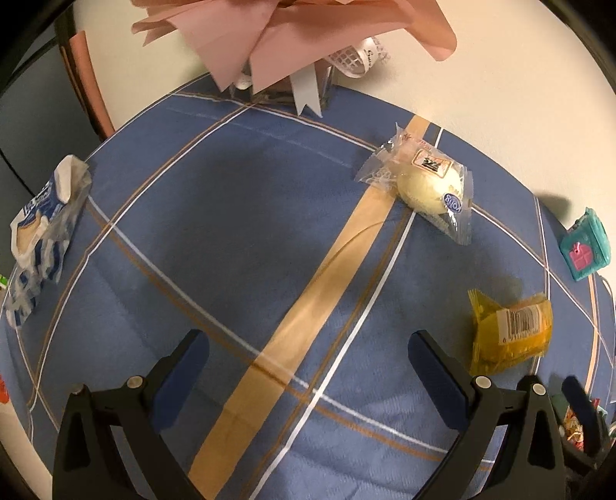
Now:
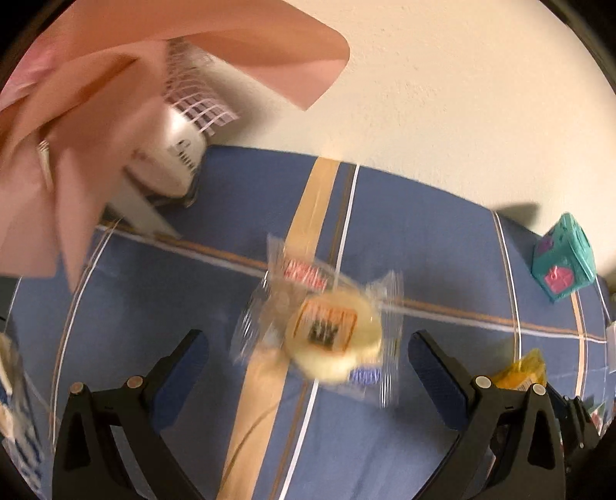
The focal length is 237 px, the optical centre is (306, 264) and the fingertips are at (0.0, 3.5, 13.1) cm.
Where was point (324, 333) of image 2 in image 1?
[432, 164]
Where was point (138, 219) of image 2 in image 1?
[300, 94]
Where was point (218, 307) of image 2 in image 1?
[344, 159]
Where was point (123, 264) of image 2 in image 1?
[261, 124]
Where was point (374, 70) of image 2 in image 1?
[463, 66]
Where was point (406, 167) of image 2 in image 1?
[475, 140]
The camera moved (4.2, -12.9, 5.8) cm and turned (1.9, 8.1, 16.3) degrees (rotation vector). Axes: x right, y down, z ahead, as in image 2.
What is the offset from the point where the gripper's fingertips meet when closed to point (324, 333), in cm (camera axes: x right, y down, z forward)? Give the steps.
Same point in image 1: (432, 164)
Lens distortion: too large to triangulate
Depth by eye ≈ 11.1 cm
Right of the camera ≈ 0.9 cm
Down from the camera ≈ 3.4 cm
Offset = (right, down, depth) - fingertips = (0.9, 3.4, 11.1) - (0.0, 3.5, 13.1) = (0.9, -0.1, -2.0) cm
Would the fingertips close on that exact spot? yes
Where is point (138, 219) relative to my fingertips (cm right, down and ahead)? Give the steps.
Same point in image 1: (300, 94)
Lens distortion: too large to triangulate
Depth by eye ≈ 14.1 cm
Right of the camera ≈ -12.5 cm
Down from the camera ≈ -3.3 cm
Offset = (right, down, depth) - fingertips = (-12.5, -3.3, 14.1) - (0.0, 3.5, 13.1) = (-12.5, -6.8, 1.0) cm
Would the fingertips close on that exact spot? no
